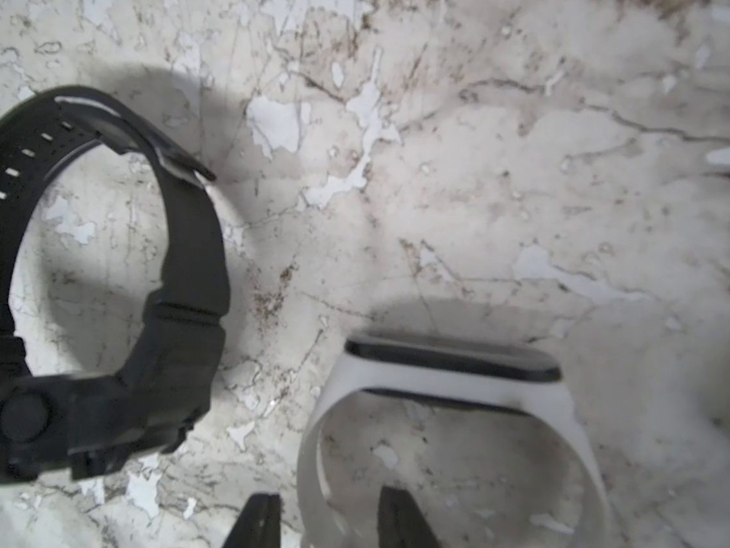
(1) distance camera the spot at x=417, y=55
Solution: Around 10.6 cm.
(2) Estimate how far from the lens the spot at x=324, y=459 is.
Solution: Around 11.6 cm.
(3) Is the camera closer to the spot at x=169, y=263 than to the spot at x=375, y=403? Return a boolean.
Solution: True
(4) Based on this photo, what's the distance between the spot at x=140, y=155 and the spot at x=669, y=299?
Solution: Around 13.5 cm.
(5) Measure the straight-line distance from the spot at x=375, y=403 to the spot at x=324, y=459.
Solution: Around 2.1 cm.
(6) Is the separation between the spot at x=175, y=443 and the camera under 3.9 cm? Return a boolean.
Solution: False
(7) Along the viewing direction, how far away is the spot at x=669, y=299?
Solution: Around 10.4 cm.
